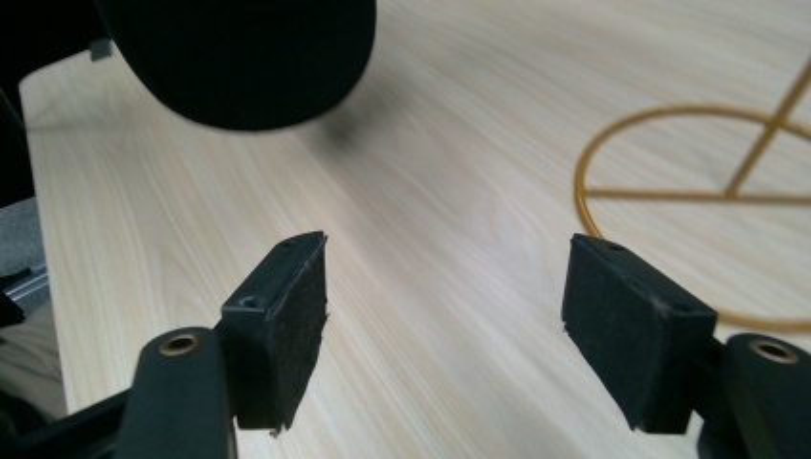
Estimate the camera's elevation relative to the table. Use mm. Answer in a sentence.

It's 198 mm up.

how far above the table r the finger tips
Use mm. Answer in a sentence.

I'd estimate 104 mm.

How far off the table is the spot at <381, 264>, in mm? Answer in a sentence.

It's 0 mm up.

